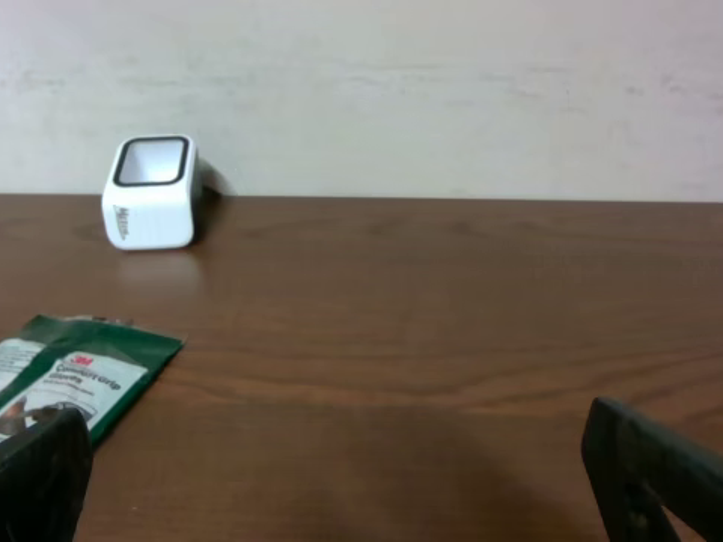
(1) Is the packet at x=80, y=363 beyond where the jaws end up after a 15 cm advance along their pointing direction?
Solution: Yes.
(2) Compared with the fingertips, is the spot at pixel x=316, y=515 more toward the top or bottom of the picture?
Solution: Bottom.
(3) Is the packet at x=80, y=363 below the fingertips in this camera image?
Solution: No.
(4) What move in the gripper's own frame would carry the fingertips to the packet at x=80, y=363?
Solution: Left by 0.169 m, then down by 0.124 m, then forward by 0.200 m.
